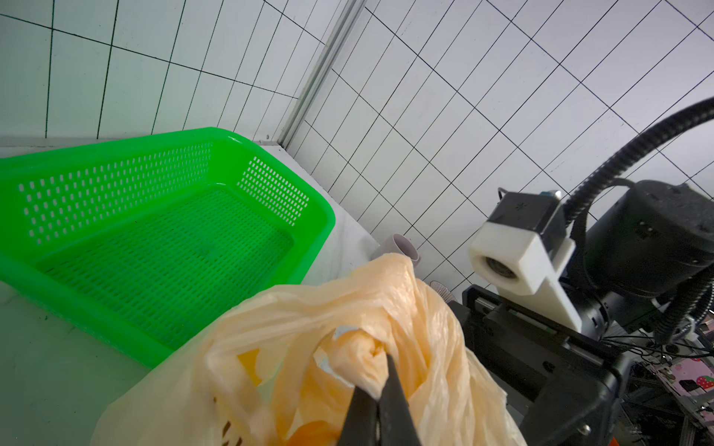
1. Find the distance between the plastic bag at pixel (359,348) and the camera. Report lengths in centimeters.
8.0 cm
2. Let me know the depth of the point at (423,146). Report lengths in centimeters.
70.7 cm
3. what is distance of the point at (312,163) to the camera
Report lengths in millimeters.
828 mm
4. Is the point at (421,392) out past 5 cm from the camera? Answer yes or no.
yes
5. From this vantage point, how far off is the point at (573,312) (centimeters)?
14.4 cm
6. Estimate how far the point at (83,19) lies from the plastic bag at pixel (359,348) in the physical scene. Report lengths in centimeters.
50.9 cm
